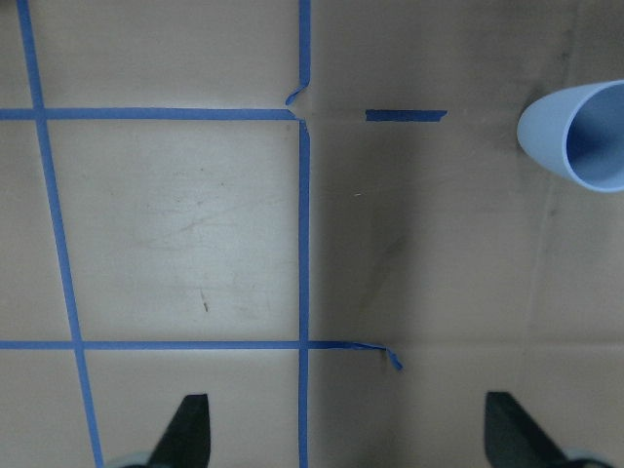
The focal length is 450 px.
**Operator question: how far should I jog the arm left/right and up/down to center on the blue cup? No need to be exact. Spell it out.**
Twenty-three centimetres right and thirteen centimetres up

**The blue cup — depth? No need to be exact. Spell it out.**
Forty centimetres

